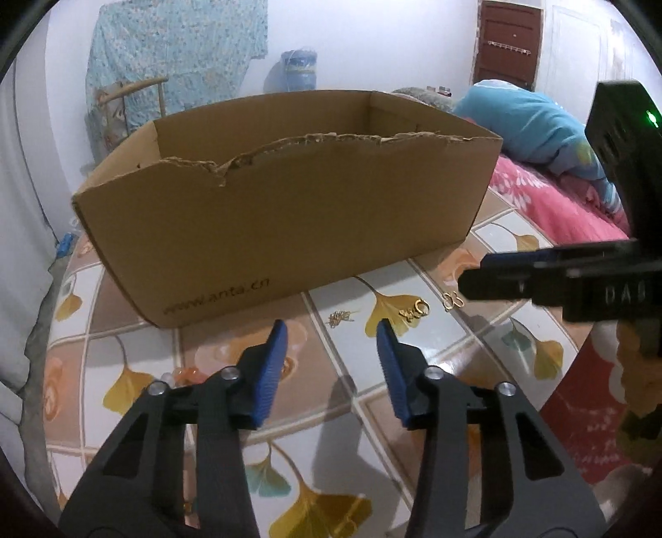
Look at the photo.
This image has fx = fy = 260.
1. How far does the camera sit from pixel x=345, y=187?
5.2 inches.
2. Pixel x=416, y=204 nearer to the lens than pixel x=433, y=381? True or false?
False.
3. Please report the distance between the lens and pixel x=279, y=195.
4.7 inches.
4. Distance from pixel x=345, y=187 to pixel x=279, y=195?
1.4 inches.
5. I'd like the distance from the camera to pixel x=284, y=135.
11.6 inches.
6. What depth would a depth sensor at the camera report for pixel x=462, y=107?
17.5 inches.
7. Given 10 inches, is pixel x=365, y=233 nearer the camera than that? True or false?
True.
